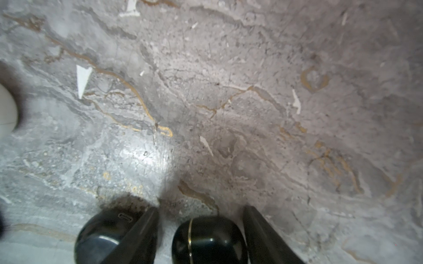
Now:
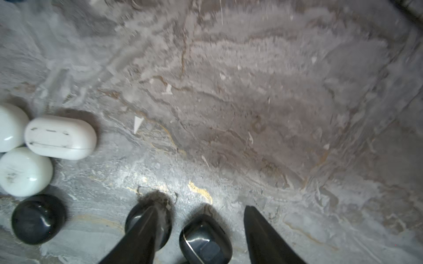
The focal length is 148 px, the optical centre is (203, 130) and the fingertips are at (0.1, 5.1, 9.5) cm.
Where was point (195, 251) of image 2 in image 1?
out of view
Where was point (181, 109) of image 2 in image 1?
[159, 47]
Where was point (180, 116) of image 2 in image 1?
[158, 61]
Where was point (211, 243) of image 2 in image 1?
out of view
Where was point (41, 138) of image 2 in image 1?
out of view
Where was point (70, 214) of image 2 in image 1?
[7, 223]
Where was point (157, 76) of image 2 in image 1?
out of view
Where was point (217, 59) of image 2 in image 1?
out of view
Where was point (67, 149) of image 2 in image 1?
out of view
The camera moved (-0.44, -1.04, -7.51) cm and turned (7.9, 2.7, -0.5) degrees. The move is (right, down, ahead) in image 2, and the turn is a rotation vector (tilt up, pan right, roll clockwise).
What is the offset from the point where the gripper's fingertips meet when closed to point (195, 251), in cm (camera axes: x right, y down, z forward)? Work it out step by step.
Match in image 1: out of view, so can't triangulate
Estimated depth ~ 14.5 cm
Right of the camera ~ -0.8 cm
Down from the camera ~ 11.1 cm
From the fingertips = (right, down, depth) - fingertips = (-0.8, 11.1, 14.5) - (0.1, 5.1, 9.5) = (-0.9, 6.0, 5.0) cm
Would closing now pinch that exact spot? no
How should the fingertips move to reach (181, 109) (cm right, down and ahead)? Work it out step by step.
Match in image 1: (159, 47)
Lens distortion: small
With the camera's turn undone = (159, 47) rotated by (-7.9, -2.7, 0.5) degrees = (155, 71)
Disparity in y = 71 - 109 = -38 px
Pixels from centre = 71 - 130 = -59 px
Depth = (focal length * move down - pixels from centre * move ahead) / disparity = (148 * (-1.04) - (-59) * (-7.51)) / (-38) = (-153.92 - 443.09) / (-38) = -597.01 / (-38) = 15.7 cm
Right of the camera ~ -2.3 cm
Down from the camera ~ -2.0 cm
From the fingertips = (right, down, depth) - fingertips = (-2.3, -2.0, 15.7) - (0.1, 5.1, 9.5) = (-2.4, -7.1, 6.2) cm
Would closing now pinch that exact spot? no
